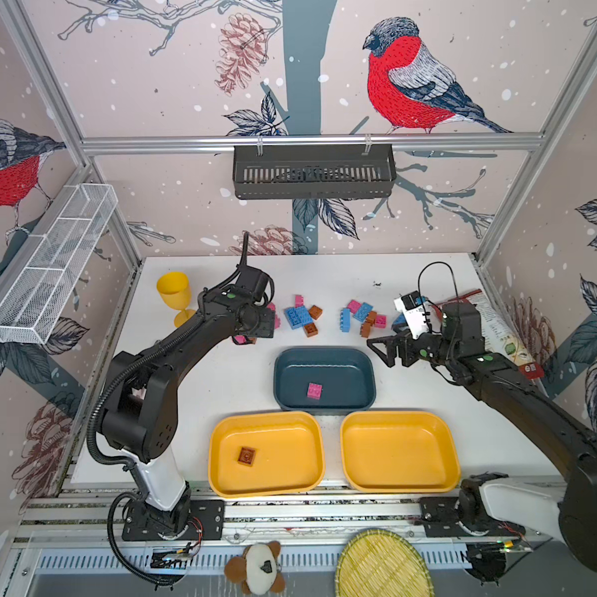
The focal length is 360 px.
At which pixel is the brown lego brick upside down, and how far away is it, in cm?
(246, 456), 81.2 cm
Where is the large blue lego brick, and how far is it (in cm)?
(298, 316), 107.2 cm
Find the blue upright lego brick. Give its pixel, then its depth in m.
(345, 319), 1.062 m
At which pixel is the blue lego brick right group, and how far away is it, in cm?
(364, 308), 110.6 cm
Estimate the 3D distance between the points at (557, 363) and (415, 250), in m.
0.540
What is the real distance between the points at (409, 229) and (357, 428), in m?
0.688
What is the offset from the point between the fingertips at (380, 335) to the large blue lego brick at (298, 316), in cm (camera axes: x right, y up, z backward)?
-18.7, 2.6, -22.8
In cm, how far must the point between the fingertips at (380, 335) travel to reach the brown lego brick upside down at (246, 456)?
40.8
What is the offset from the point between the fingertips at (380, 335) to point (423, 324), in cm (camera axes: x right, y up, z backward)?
6.5, 3.4, 9.6
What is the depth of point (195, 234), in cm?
122.5
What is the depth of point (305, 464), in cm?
81.3
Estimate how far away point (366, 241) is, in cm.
124.6
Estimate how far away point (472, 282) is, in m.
1.197
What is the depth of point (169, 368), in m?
0.496
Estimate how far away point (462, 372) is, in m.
0.622
